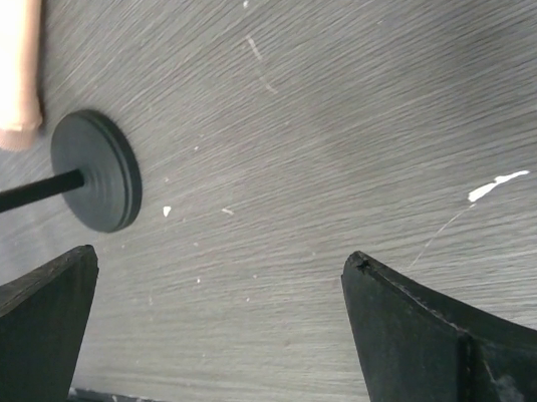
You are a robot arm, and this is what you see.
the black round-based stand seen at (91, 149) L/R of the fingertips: left
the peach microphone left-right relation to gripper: left
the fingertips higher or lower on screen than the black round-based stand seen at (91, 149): lower
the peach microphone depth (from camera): 393 millimetres
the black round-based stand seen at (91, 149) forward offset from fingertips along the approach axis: 184 millimetres
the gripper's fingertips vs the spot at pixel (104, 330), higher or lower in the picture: higher
